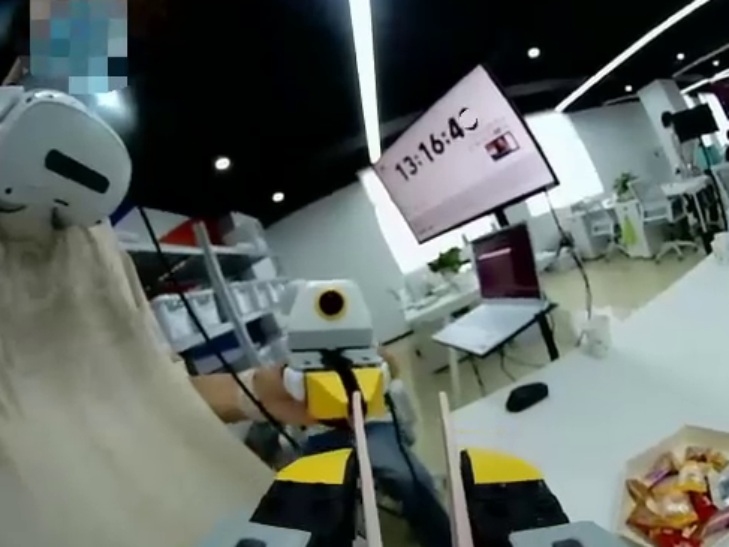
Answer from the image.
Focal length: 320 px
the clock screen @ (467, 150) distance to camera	773 mm.
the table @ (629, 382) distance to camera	422 mm.
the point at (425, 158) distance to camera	902 mm.
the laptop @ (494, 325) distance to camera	847 mm.
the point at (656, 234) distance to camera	2520 mm.
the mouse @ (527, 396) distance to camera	563 mm.
